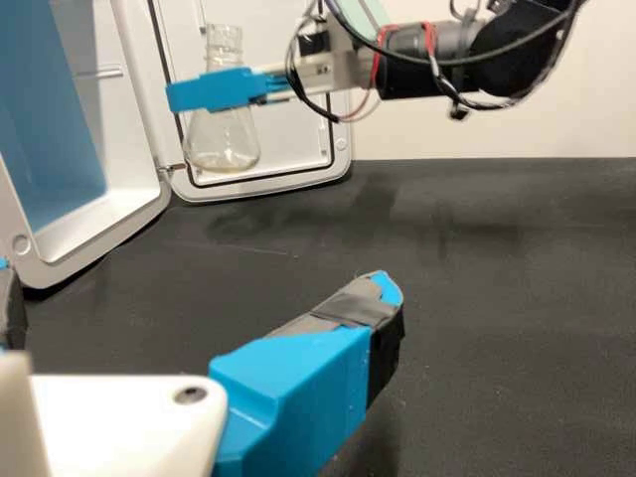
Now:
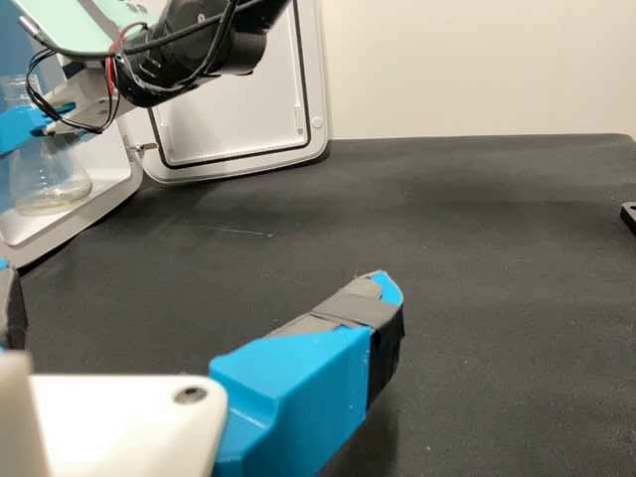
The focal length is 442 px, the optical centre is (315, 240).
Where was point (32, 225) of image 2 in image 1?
[67, 242]
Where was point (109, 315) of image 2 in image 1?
[138, 332]
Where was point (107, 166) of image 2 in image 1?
[138, 185]
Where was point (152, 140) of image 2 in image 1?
[181, 160]
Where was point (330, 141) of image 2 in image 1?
[353, 162]
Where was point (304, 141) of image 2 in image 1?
[328, 162]
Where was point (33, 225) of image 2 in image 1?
[68, 242]
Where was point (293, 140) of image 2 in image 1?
[317, 161]
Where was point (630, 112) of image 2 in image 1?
out of view
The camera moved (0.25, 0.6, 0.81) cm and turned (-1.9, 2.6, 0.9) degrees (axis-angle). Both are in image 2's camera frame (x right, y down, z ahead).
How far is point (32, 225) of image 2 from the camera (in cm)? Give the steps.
Match in image 1: (67, 242)
Lens distortion: small
Without the rotation = (67, 242) rotated by (1.9, -2.6, -0.9) degrees = (40, 231)
Shift in x = 40 - 32 = 8 px, too small to triangulate
Depth by eye ≈ 48.0 cm
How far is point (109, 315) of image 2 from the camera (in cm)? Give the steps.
Match in image 1: (138, 332)
Lens distortion: small
Without the rotation = (138, 332) rotated by (1.9, -2.6, -0.9) degrees = (117, 321)
Shift in x = 117 - 109 = 8 px, too small to triangulate
Depth by eye ≈ 35.9 cm
